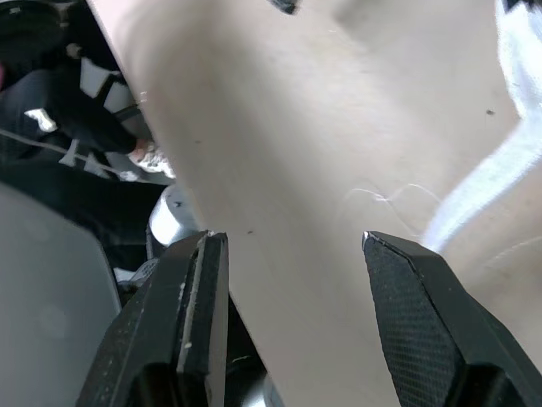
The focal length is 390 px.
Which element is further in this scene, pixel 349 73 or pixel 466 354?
pixel 349 73

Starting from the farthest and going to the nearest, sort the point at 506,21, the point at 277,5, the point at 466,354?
the point at 277,5, the point at 506,21, the point at 466,354

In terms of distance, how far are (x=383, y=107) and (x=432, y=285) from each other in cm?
11.9

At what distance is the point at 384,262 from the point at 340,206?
8.6 centimetres

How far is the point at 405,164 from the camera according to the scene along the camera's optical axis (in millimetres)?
161

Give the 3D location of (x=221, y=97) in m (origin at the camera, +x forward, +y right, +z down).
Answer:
(0.235, -0.030, -0.064)

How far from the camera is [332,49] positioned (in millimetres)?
197

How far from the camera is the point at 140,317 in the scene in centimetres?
6.4

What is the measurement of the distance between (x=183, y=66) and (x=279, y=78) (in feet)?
0.276

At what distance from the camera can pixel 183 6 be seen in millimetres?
273

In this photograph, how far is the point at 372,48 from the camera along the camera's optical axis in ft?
0.603

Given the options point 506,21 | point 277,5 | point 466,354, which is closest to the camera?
point 466,354

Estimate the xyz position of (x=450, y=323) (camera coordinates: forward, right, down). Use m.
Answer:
(0.064, 0.029, 0.019)

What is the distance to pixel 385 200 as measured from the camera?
6.41 inches

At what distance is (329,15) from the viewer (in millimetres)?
201

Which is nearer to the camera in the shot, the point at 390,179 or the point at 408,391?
the point at 408,391

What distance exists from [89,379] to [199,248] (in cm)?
3.1

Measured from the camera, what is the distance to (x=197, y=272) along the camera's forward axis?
0.239 feet

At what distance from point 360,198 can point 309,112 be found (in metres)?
0.055

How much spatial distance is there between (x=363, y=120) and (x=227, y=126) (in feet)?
0.274

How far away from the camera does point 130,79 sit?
0.298 m

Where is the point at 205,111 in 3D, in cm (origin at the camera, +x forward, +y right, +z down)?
(24.1, -4.1, -5.7)
